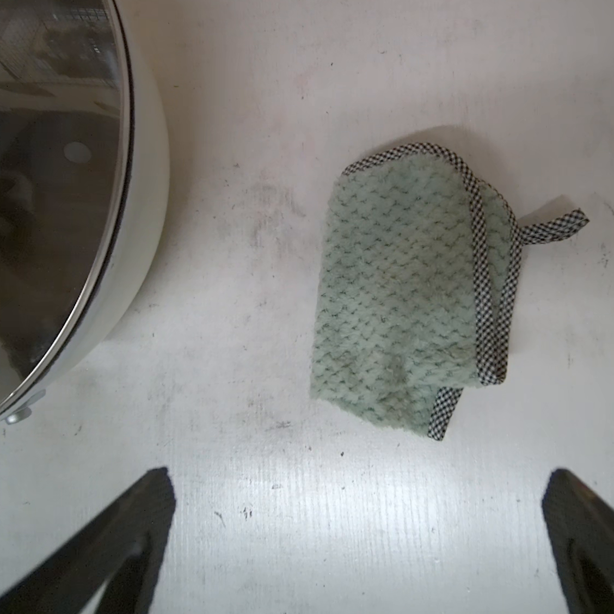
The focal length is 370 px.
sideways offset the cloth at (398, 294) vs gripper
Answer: right: 2.3 centimetres
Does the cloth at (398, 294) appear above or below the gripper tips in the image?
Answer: above
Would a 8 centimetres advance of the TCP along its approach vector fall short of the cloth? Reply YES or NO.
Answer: YES
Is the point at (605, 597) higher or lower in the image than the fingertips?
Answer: lower
